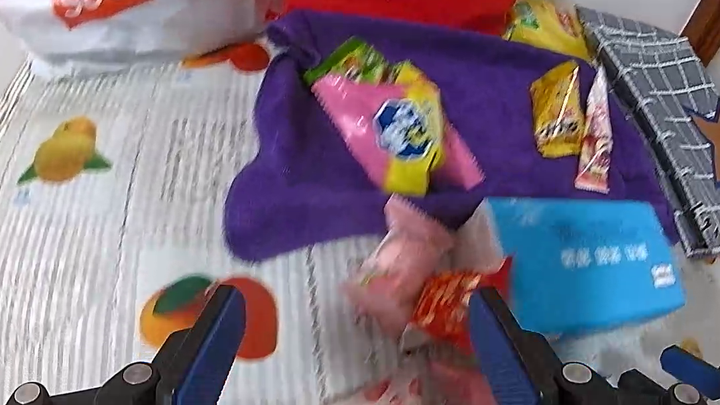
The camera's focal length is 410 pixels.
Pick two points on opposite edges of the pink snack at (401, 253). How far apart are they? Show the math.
Physical size ≈ 6.8 cm
Endpoints: (367, 314), (425, 214)
Size in pixels = √((425 - 367)² + (314 - 214)²) = 116 px
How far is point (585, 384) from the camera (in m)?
0.068
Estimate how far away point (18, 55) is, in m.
0.313
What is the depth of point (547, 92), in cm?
34.3
